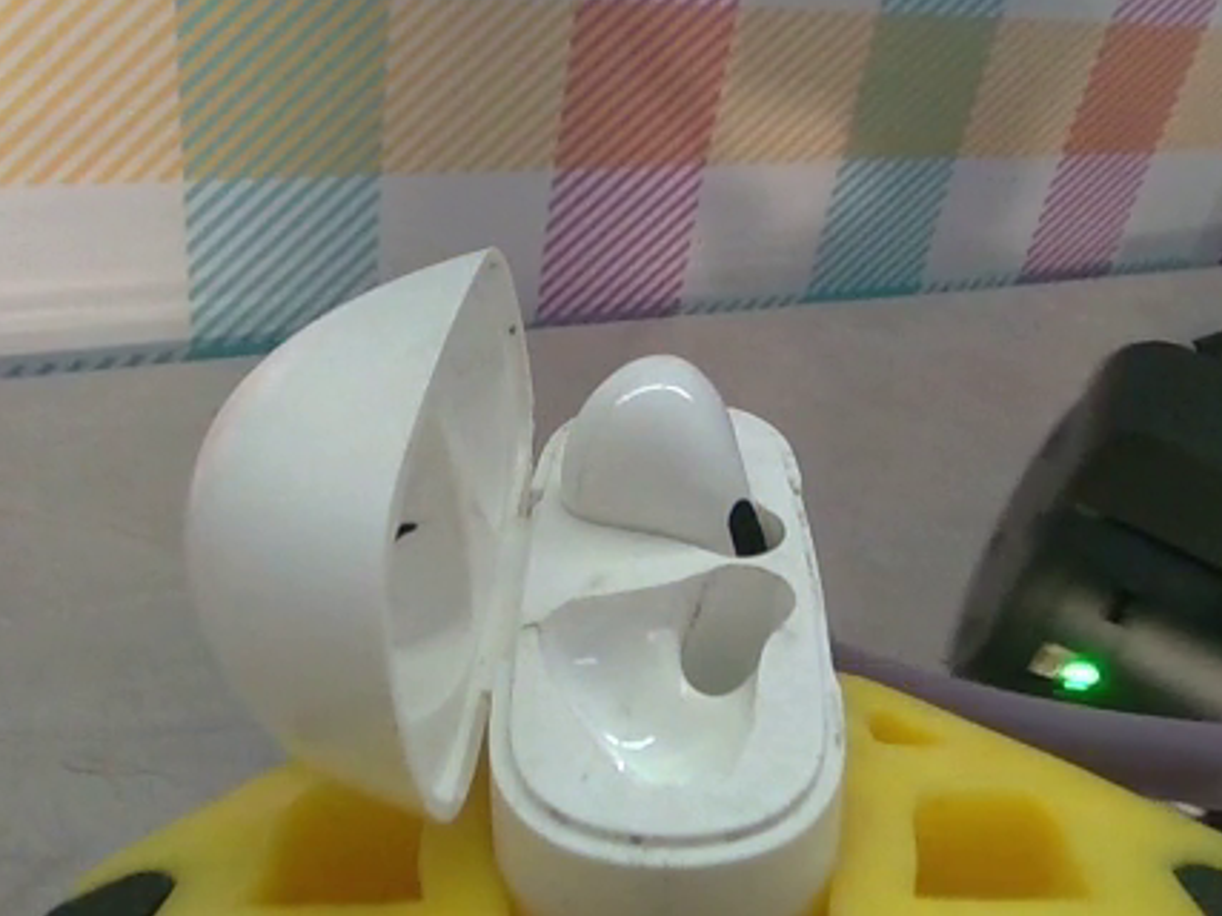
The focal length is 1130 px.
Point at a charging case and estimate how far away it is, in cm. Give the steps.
Location: (424, 605)
Edge pixels: (281, 349), (827, 875)
Size in the image = √((827 - 281)² + (875 - 349)²) = 758 px
True size ≈ 4.2 cm
Distance from the camera = focal length · true size / size in the image = 1130 · 4.2 / 758 = 6.3 cm
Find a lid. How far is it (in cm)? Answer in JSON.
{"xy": [362, 479], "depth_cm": 5.6}
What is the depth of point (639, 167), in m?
0.593
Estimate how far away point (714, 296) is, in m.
0.661
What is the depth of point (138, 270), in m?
0.505
